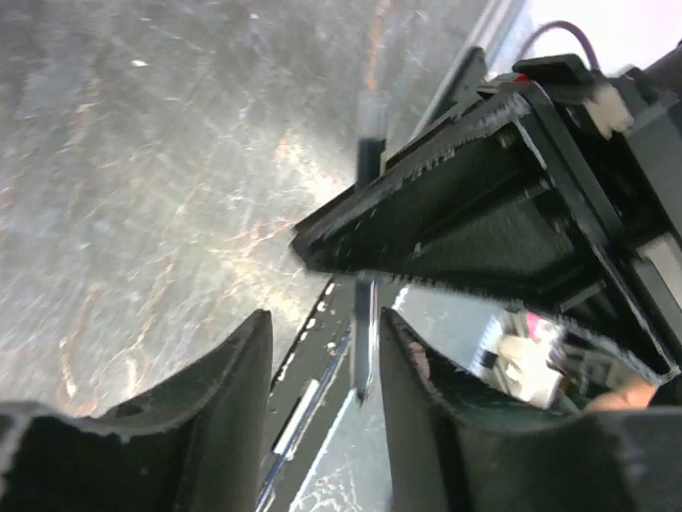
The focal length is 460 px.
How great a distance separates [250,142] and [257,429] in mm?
215

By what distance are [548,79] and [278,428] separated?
343 millimetres

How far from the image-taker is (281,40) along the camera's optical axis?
0.285 metres

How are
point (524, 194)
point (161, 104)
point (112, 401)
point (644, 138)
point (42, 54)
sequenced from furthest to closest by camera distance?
point (112, 401)
point (161, 104)
point (42, 54)
point (524, 194)
point (644, 138)

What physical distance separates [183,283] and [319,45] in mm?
183

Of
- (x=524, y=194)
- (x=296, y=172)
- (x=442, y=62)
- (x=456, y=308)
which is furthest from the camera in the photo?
(x=456, y=308)

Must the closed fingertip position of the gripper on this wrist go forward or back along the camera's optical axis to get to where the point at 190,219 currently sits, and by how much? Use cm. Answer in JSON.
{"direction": "forward", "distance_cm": 11.6}

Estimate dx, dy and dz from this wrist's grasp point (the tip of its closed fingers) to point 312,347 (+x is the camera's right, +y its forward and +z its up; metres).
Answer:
(-0.019, 0.249, -0.060)

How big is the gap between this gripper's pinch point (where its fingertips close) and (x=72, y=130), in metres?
0.148

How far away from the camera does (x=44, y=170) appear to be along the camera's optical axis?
0.198 m

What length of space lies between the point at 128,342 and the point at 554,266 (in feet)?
0.721

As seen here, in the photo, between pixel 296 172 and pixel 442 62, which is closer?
pixel 296 172

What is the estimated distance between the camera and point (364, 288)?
0.161 meters

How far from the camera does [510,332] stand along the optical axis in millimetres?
892

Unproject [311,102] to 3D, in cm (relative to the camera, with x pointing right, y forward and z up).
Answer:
(-2.1, 32.1, 10.7)

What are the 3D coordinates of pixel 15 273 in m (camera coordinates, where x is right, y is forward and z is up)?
(-0.144, 0.199, -0.008)

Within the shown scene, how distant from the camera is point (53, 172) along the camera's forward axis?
0.201 meters

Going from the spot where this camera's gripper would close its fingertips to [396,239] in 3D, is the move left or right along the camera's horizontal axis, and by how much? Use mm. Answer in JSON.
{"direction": "right", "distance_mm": 23}

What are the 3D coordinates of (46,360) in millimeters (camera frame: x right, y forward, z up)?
(-144, 219, -51)

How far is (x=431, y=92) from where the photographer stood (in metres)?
0.449

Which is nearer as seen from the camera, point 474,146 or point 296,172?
point 474,146

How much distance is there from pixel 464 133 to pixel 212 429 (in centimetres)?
9.7

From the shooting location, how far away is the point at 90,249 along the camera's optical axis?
22.2cm

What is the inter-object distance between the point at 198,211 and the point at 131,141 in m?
0.057

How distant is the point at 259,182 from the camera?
0.301 metres

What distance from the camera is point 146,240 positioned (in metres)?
0.246

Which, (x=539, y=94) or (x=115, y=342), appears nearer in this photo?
(x=539, y=94)
